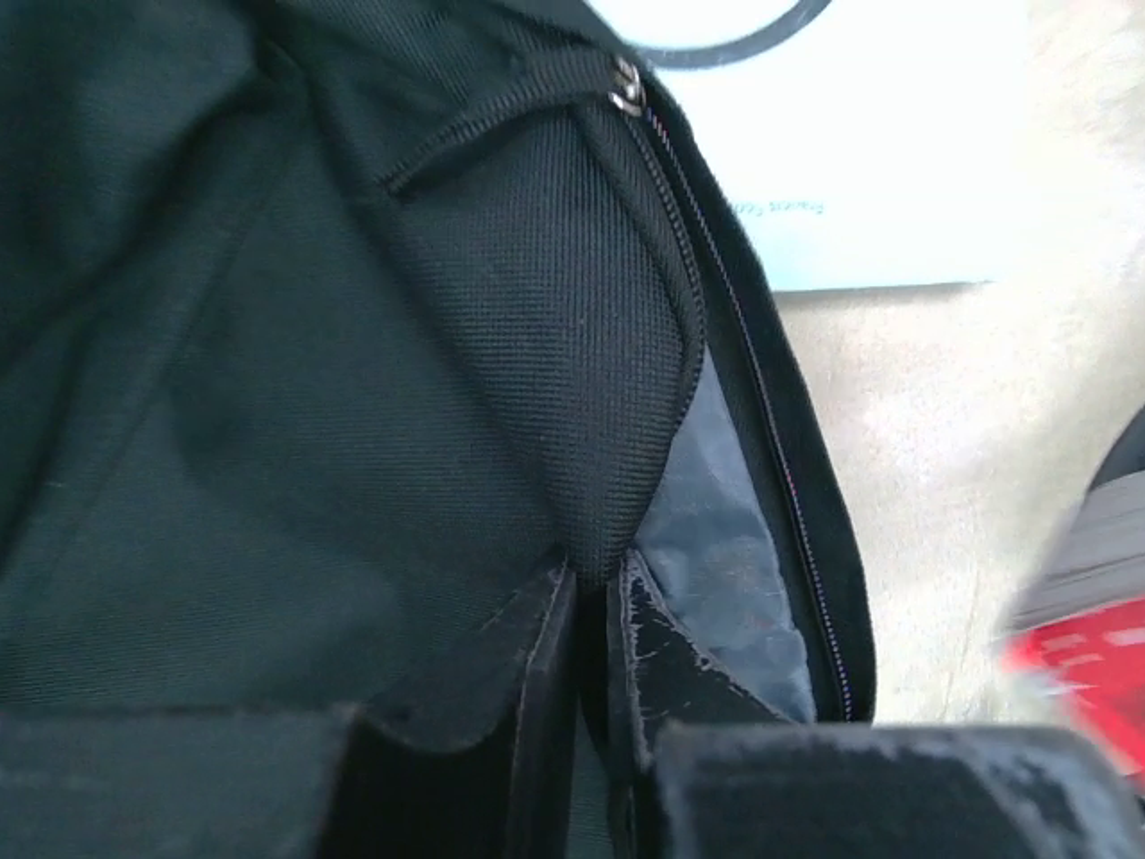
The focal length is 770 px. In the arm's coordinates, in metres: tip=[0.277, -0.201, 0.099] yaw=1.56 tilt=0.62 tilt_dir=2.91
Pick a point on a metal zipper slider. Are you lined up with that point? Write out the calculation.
Metal zipper slider: at (628, 97)
Going straight down, the gripper lands at: (563, 440)
Gap right in the image ≈ 0.007 m
Gap up in the image ≈ 0.084 m
Image right, in the arm's axes = (cos(yaw), sin(yaw)) = (cos(1.56), sin(1.56)) = (0.011, 1.000)
Image up, in the arm's axes = (-sin(yaw), cos(yaw)) = (-1.000, 0.011)
Move = gap right × image right + gap up × image up = 0.007 × (0.011, 1.000) + 0.084 × (-1.000, 0.011) = (-0.084, 0.008) m
New position = tip + move = (0.277, -0.201) + (-0.084, 0.008) = (0.193, -0.193) m
Length of the move = √((-0.084)² + 0.008²) = 0.084 m
Lined up (within 0.02 m)? 0.084 ≥ 0.02, so no
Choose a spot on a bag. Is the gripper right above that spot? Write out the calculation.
Bag: at (328, 349)
Going straight down, the gripper lands at: (563, 440)
Gap right in the image ≈ -0.061 m
Gap up in the image ≈ 0.032 m
Image right, in the arm's axes = (cos(yaw), sin(yaw)) = (cos(1.56), sin(1.56)) = (0.011, 1.000)
Image up, in the arm's axes = (-sin(yaw), cos(yaw)) = (-1.000, 0.011)
Move = gap right × image right + gap up × image up = -0.061 × (0.011, 1.000) + 0.032 × (-1.000, 0.011) = (-0.033, -0.061) m
New position = tip + move = (0.277, -0.201) + (-0.033, -0.061) = (0.244, -0.262) m
Length of the move = √((-0.033)² + (-0.061)²) = 0.069 m
Lined up (within 0.02 m)? 0.069 ≥ 0.02, so no
